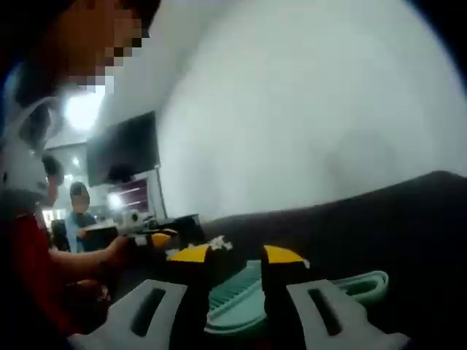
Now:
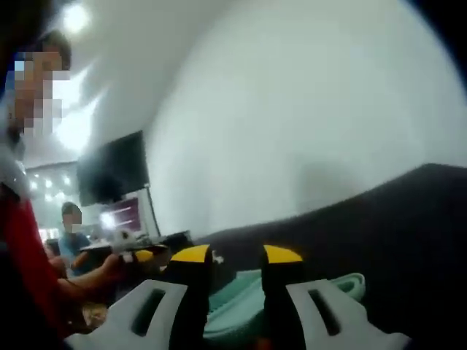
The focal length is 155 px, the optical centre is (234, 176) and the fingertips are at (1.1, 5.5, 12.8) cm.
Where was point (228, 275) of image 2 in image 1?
[237, 263]
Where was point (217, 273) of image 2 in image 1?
[225, 260]
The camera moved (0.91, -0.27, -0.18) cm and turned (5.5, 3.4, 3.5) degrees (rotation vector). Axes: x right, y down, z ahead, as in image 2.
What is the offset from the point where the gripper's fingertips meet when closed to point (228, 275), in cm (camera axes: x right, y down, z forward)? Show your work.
Same point in image 1: (237, 263)
Lens distortion: too large to triangulate
Estimated depth: about 26.1 cm
Right of the camera: about -1.3 cm
Down from the camera: about 19.7 cm
From the fingertips = (right, down, depth) - fingertips = (-1.3, 19.7, 26.1) - (1.1, 5.5, 12.8) = (-2.4, 14.2, 13.3) cm
Between the fingers? no
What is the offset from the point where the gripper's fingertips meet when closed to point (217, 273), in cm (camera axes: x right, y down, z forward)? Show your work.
Same point in image 1: (225, 260)
Lens distortion: too large to triangulate
Estimated depth: about 29.1 cm
Right of the camera: about -3.9 cm
Down from the camera: about 21.4 cm
From the fingertips = (right, down, depth) - fingertips = (-3.9, 21.4, 29.1) - (1.1, 5.5, 12.8) = (-5.0, 15.9, 16.3) cm
Between the fingers? no
